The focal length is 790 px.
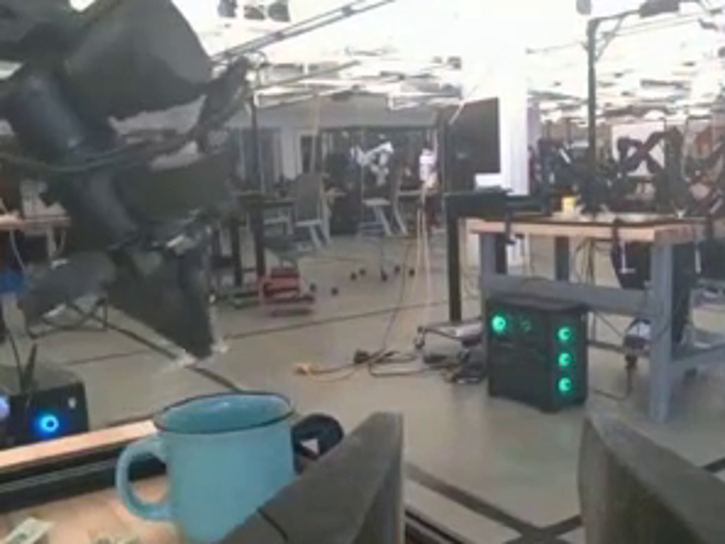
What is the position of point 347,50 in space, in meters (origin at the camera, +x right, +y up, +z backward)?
(-0.078, 1.348, -4.992)

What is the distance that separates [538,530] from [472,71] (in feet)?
9.835

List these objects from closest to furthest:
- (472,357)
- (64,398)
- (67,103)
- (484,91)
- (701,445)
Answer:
(67,103), (64,398), (701,445), (472,357), (484,91)

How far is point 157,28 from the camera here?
49.8 centimetres

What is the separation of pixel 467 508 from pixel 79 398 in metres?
1.403

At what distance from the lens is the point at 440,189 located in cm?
449.6

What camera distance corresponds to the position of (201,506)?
60.9 cm

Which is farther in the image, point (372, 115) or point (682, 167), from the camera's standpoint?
point (372, 115)

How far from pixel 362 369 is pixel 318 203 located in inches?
48.17

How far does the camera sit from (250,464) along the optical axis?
1.989 feet

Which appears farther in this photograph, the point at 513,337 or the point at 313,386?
the point at 313,386

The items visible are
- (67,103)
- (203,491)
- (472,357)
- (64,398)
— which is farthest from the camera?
(472,357)

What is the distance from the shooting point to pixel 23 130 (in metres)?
0.517

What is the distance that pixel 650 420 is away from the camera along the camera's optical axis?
3360 millimetres

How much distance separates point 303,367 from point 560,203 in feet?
5.279

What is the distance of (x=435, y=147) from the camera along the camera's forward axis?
4.709m

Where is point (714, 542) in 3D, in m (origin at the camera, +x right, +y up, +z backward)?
(0.031, -0.024, -0.067)

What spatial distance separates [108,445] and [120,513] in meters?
0.146

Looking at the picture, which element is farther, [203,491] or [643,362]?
[643,362]

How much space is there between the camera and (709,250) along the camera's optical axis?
3548mm

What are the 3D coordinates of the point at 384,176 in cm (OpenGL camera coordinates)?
(14.7, 58.6, -502.1)

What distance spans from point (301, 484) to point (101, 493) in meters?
0.717

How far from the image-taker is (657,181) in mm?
3622
